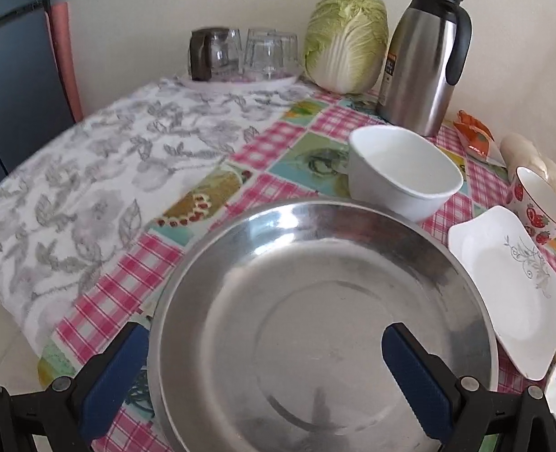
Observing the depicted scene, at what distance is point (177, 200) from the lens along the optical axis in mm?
260

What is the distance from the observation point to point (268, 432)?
5.21 inches

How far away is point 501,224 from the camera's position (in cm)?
24.8

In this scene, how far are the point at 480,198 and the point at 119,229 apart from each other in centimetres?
44.2

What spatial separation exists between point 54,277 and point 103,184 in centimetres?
12.6

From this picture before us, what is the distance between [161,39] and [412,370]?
3.289ft

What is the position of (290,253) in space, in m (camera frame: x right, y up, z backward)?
(0.010, -0.022, -0.220)

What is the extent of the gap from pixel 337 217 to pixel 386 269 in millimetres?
60

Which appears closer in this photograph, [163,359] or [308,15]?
[163,359]

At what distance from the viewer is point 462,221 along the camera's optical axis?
275 millimetres

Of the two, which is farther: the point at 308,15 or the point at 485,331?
the point at 308,15

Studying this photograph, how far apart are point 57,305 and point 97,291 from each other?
0.144ft

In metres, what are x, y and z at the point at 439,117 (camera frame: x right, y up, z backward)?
(0.279, 0.191, -0.394)

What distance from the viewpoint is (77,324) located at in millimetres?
162

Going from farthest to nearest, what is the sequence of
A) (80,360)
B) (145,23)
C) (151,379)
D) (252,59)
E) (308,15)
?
1. (145,23)
2. (308,15)
3. (252,59)
4. (80,360)
5. (151,379)

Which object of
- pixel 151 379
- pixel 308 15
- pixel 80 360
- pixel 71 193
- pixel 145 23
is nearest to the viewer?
pixel 151 379

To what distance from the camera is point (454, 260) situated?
0.191 m

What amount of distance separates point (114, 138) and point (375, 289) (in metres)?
0.385

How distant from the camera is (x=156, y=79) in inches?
32.37

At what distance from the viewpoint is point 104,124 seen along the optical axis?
379mm

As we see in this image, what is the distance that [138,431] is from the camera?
0.121 m

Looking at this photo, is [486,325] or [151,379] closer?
[151,379]

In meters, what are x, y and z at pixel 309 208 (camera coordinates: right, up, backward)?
(0.025, 0.014, -0.220)
